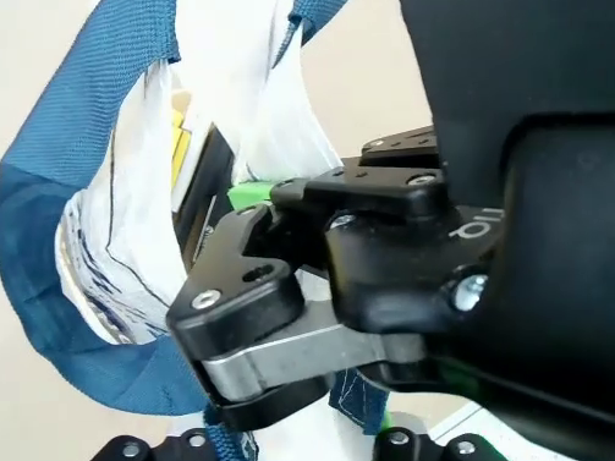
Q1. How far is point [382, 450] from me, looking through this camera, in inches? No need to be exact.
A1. 4 inches

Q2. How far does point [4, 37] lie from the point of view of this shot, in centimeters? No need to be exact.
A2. 31 centimeters

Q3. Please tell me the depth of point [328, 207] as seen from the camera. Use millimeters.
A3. 94 millimeters

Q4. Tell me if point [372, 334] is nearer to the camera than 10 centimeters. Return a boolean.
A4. true

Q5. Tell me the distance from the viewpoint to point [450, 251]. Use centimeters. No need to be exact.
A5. 6 centimeters

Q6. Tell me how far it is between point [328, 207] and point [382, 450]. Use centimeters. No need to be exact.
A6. 6 centimeters

